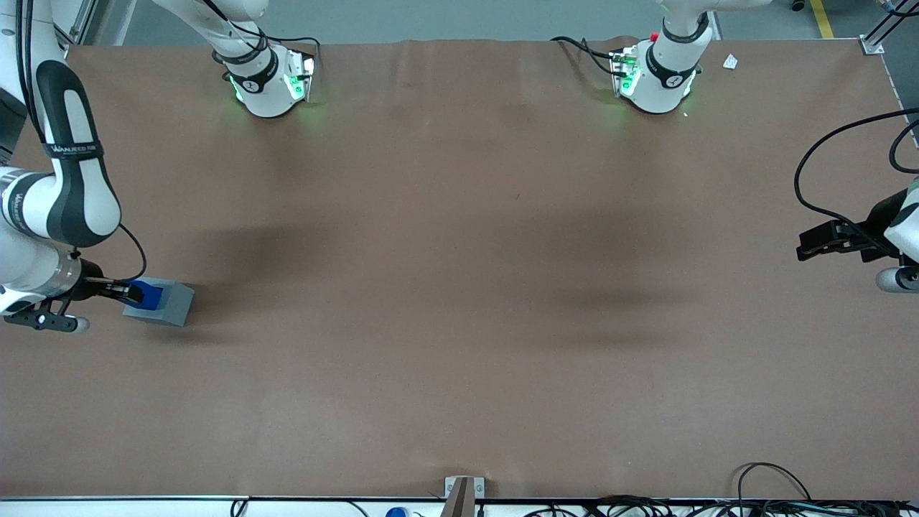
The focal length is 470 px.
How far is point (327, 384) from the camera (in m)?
1.046
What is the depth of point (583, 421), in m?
1.006
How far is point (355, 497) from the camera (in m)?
0.963
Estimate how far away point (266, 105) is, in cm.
125.1
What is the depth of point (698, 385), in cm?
102.7
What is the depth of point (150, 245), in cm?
116.8
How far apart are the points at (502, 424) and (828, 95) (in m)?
1.245
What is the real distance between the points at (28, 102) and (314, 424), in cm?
73.4
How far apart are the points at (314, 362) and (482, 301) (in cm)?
40.5
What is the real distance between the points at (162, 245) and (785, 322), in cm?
148.6
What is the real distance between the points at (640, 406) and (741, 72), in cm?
97.8
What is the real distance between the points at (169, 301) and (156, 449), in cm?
31.1
